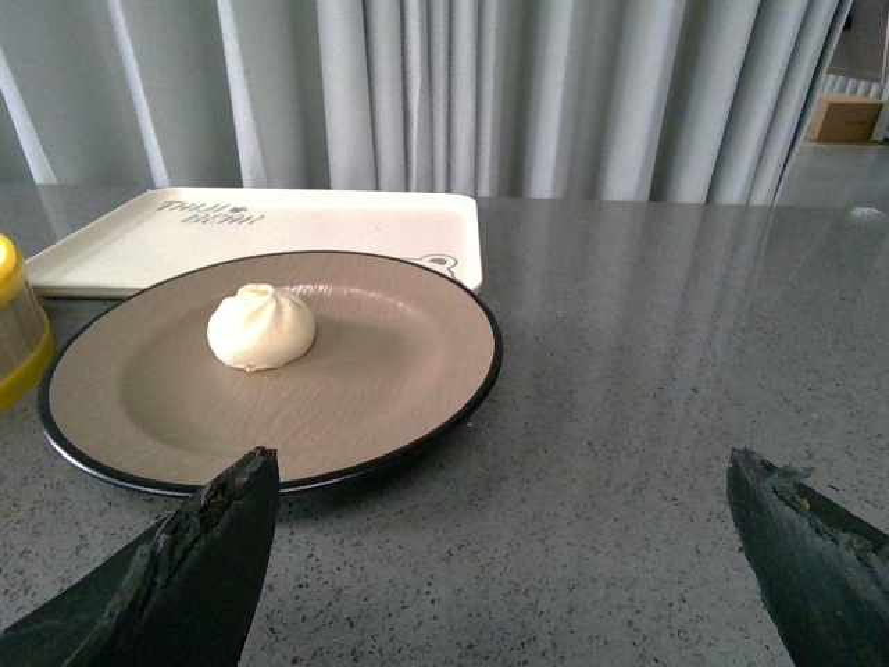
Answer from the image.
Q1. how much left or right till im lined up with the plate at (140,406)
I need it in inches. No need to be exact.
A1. left 6

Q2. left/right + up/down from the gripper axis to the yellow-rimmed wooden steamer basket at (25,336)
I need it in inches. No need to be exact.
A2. left 10; down 4

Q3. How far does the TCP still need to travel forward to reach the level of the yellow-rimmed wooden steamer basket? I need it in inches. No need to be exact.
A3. 8

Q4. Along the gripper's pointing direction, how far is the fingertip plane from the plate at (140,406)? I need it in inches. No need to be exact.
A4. 5

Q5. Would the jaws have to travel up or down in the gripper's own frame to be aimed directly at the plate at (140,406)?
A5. down

